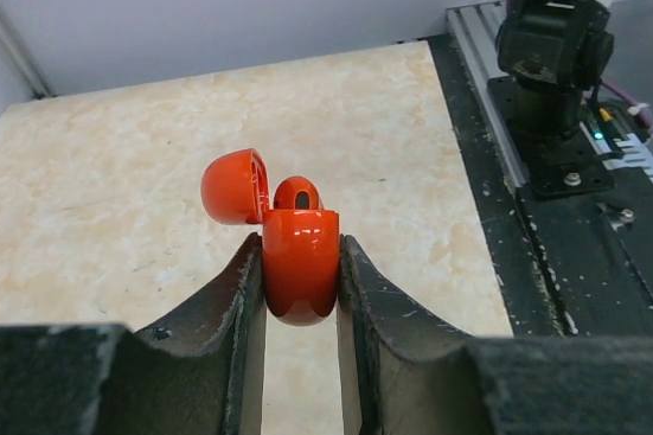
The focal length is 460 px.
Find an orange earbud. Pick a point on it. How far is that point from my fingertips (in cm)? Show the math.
Where the fingertips would meet: pixel (304, 247), depth ≈ 14.9 cm
Orange earbud: pixel (301, 231), depth ≈ 11.2 cm
Ahead = object depth - fingertip depth = 11.2 - 14.9 = -3.7 cm
Right of the fingertips ≈ -0.1 cm
Down from the fingertips ≈ -0.9 cm
Distance = √(ahead² + right² + down²) = √((-3.7)² + (-0.1)² + (-0.9)²) = 3.8 cm
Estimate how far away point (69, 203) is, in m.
0.565
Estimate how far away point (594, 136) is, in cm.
46.7
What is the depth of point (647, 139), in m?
0.453
